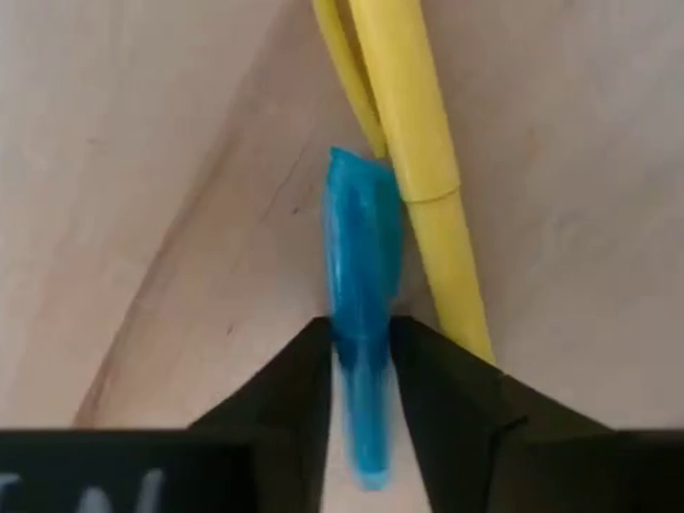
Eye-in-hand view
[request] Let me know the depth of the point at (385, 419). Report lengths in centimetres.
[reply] About 10.7cm.
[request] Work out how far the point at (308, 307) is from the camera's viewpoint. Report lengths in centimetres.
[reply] 10.5cm.
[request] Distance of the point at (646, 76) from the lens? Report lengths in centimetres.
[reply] I'd say 8.3cm.
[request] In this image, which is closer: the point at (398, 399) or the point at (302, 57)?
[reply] The point at (302, 57).
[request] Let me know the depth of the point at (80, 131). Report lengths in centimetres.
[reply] The depth is 9.2cm.
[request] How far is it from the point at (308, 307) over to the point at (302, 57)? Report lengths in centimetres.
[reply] Straight line: 5.2cm.
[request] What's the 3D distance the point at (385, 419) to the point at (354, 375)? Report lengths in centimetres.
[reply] 1.6cm
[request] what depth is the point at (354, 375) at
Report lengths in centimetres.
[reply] I'd say 10.0cm.
